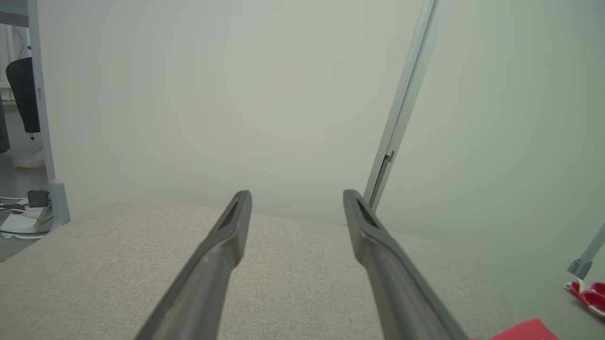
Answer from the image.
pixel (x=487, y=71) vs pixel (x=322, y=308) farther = pixel (x=487, y=71)
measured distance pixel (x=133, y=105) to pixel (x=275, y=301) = 620 millimetres
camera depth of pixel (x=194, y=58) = 583 millimetres
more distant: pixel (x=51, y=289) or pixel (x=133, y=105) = pixel (x=133, y=105)
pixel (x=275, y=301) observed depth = 269 millimetres
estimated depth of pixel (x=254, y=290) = 280 millimetres
